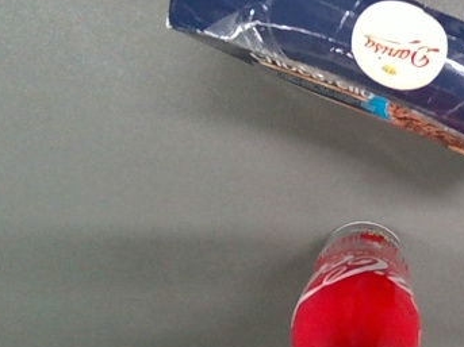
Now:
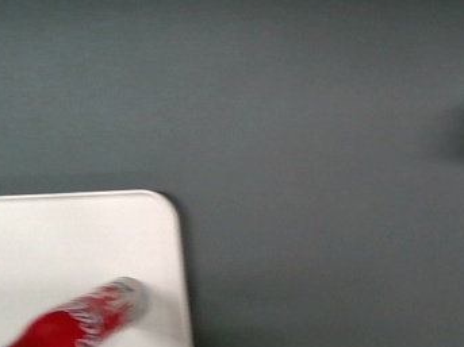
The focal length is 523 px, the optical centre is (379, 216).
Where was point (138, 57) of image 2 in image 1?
out of view
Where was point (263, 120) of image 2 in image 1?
out of view
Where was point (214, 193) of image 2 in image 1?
out of view
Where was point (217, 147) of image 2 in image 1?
out of view
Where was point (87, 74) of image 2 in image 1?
out of view
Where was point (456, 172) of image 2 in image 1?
[199, 139]
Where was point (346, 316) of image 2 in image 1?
out of view
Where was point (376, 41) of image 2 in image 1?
out of view
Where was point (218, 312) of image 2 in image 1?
out of view
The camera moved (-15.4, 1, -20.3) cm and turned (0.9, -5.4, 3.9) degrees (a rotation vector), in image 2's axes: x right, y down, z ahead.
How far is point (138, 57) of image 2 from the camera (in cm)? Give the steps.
Match in image 1: out of view, so can't triangulate
Depth ~ 52.0 cm
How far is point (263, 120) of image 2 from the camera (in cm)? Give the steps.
Match in image 1: out of view, so can't triangulate
Depth ~ 52.1 cm
